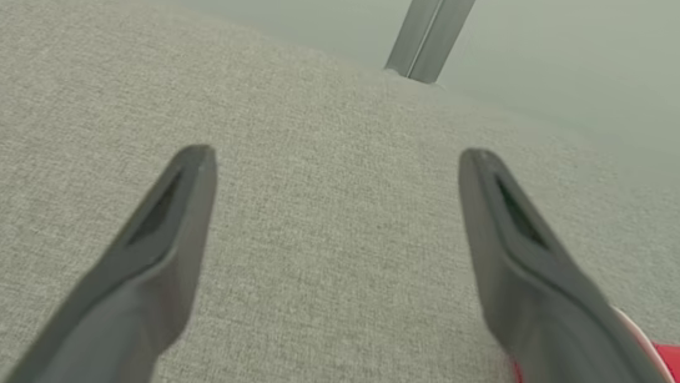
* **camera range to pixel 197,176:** 9.5 centimetres
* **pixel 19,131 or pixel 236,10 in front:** pixel 19,131
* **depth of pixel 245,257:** 26.2 centimetres
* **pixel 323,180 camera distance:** 32.0 centimetres
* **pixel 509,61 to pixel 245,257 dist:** 62.5 centimetres
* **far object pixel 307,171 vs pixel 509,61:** pixel 509,61
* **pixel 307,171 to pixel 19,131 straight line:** 14.2 centimetres
